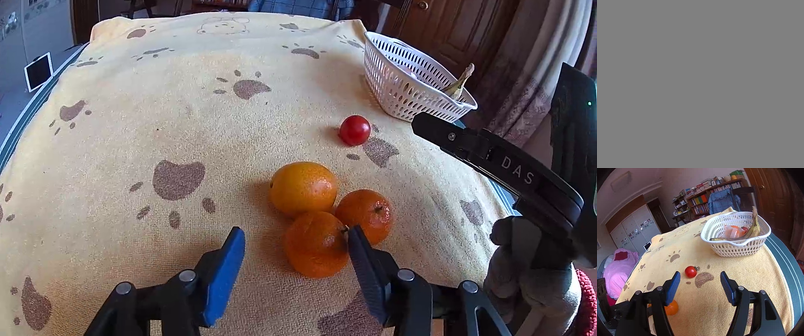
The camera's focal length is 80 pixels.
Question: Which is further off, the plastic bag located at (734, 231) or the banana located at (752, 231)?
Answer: plastic bag

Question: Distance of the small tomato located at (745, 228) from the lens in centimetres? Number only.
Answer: 21.3

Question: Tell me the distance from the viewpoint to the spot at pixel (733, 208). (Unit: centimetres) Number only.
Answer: 100.5

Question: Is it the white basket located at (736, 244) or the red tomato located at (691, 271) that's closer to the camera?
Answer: white basket

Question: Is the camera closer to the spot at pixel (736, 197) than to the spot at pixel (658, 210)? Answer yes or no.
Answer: Yes.

